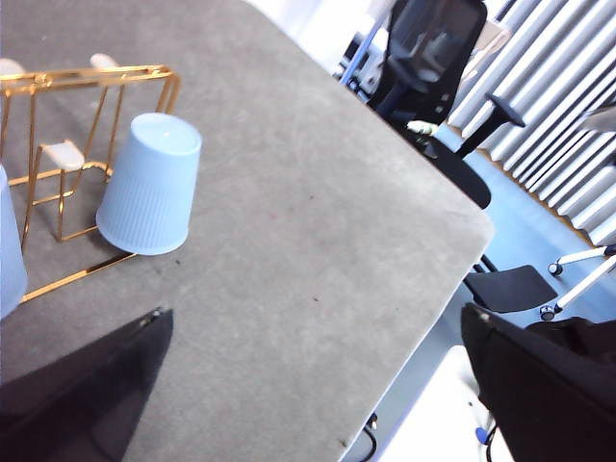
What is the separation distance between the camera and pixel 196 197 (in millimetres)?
541

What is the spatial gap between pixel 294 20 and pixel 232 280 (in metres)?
0.99

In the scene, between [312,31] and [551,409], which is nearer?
[551,409]

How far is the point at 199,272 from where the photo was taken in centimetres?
46.9

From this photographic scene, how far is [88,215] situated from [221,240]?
141 mm

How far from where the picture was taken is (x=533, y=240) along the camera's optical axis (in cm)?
285.6

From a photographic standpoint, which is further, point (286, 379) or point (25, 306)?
point (286, 379)

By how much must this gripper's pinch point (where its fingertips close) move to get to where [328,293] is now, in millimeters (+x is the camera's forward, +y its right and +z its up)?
(415, 15, -46)

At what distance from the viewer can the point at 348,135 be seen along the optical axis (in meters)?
0.83

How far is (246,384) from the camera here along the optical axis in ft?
1.35

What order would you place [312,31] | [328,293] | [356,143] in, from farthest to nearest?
[312,31] > [356,143] > [328,293]

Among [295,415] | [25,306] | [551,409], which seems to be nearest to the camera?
[551,409]

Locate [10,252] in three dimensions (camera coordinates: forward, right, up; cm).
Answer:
(30.0, -20.9, -1.4)

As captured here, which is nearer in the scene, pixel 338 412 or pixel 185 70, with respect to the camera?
pixel 338 412

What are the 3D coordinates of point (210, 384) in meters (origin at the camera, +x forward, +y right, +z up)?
(0.395, -0.095, -0.138)

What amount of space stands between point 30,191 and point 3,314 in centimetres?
11.6

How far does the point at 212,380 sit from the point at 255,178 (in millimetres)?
304

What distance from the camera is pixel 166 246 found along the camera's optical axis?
40.7 centimetres

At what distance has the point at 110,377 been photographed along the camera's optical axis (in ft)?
0.33

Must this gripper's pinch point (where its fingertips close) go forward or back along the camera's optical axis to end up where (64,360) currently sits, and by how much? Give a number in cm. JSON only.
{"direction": "back", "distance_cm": 2.7}

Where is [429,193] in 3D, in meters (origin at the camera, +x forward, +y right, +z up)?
(0.830, 0.217, 0.072)

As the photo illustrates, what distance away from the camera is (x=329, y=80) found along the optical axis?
950 mm

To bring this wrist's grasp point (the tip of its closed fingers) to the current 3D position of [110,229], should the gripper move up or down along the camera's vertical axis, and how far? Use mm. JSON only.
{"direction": "up", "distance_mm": 32}

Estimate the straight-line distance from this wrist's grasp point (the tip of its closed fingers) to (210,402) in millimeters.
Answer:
302

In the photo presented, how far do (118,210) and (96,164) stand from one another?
6.23 inches

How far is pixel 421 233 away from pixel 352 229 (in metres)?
0.14

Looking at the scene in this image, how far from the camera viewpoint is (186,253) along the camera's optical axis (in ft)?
1.56
